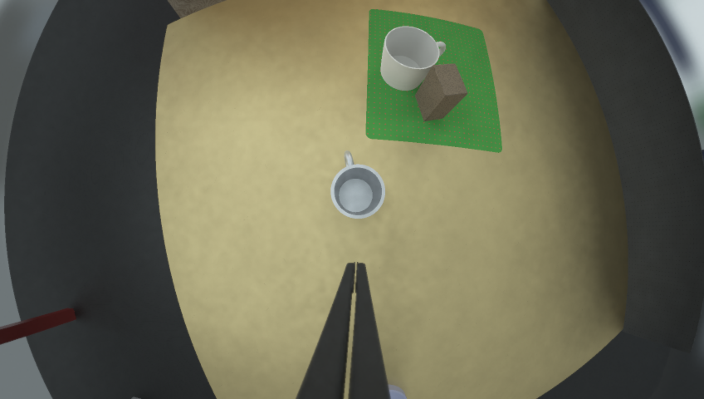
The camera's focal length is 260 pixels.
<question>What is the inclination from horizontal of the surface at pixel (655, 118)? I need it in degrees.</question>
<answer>90</answer>
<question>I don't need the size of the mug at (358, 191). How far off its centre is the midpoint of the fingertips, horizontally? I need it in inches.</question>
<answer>2.6</answer>
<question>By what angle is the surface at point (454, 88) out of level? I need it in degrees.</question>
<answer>0</answer>
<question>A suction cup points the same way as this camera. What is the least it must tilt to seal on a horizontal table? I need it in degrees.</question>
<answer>5</answer>
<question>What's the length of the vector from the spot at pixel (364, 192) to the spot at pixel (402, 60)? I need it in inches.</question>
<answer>10.7</answer>
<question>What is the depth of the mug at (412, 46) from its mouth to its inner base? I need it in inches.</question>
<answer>3.2</answer>
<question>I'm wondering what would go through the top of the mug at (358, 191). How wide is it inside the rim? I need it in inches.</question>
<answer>2.6</answer>
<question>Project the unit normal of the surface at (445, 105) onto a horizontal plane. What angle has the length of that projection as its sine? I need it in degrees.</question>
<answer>90</answer>
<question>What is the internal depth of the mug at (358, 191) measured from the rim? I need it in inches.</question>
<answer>2.4</answer>
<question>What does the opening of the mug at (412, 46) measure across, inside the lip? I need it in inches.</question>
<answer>3.5</answer>
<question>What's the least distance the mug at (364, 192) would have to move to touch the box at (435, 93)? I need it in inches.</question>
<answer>5.7</answer>
